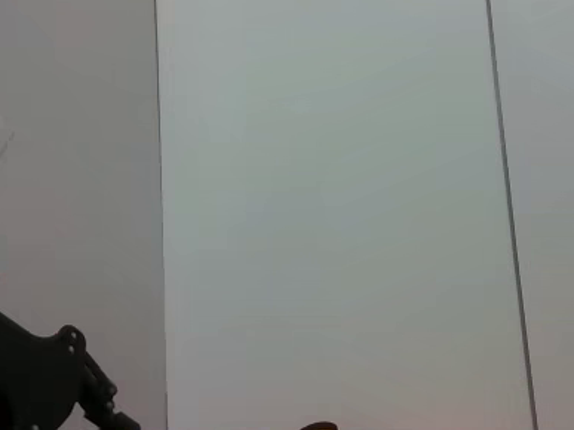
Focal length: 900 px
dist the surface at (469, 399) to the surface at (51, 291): 0.358 m
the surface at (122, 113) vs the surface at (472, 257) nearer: The surface at (472, 257)
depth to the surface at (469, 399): 0.645 m
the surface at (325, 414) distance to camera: 0.723 m
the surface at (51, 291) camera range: 0.769 m
